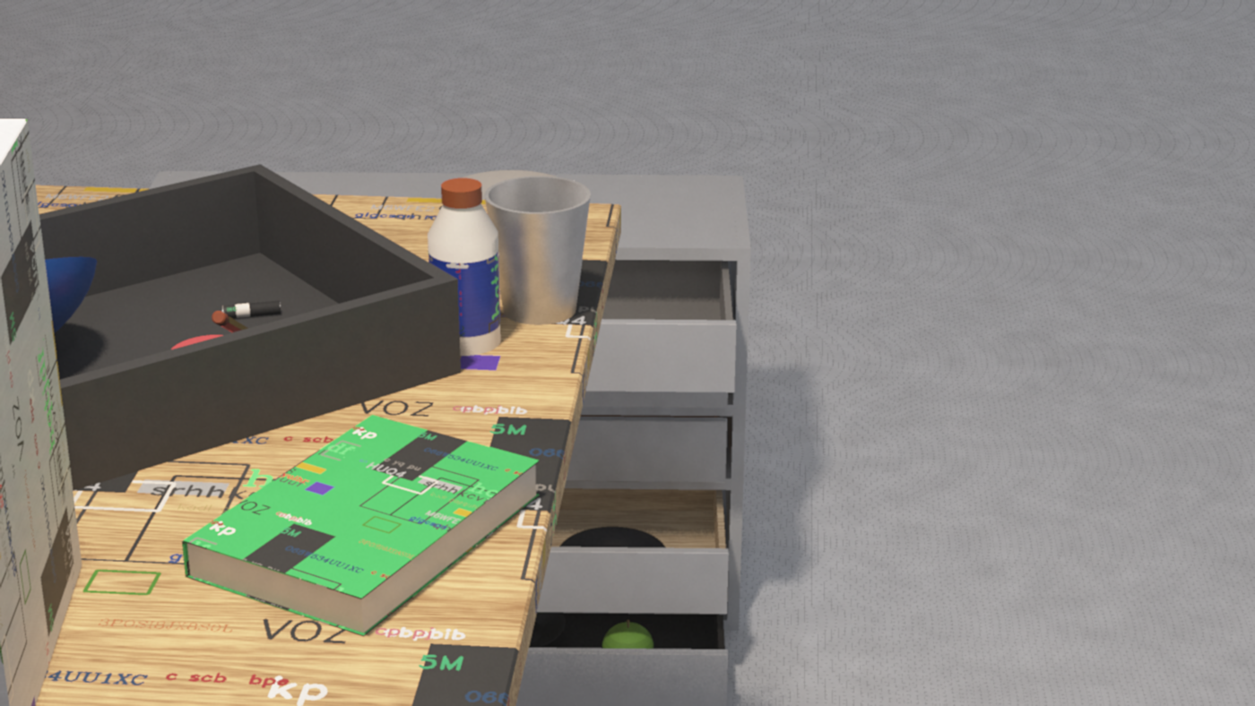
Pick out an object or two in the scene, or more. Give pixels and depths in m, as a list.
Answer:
- bottle [469, 262]: 1.543 m
- pencil [227, 322]: 1.465 m

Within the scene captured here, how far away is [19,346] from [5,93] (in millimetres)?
3916

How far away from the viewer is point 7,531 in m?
1.104

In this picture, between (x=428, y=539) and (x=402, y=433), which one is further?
(x=402, y=433)

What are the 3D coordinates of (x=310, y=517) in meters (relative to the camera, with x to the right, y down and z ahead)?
(-0.195, 0.101, 1.299)

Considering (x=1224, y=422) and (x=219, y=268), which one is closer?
(x=219, y=268)

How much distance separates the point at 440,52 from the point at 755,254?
1.471m

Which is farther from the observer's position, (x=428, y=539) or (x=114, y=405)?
(x=114, y=405)

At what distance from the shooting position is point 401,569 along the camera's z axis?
4.096ft

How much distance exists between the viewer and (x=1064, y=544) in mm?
3009

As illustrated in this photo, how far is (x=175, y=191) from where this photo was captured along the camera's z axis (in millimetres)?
1679

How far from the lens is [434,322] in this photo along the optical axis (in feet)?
4.972

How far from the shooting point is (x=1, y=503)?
3.582ft

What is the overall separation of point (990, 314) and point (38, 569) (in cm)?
275.3

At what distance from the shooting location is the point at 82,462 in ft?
4.524

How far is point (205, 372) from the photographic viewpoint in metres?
1.413

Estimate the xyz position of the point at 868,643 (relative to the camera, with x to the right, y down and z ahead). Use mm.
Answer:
(317, 383, 2772)

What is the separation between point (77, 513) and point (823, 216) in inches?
115.59
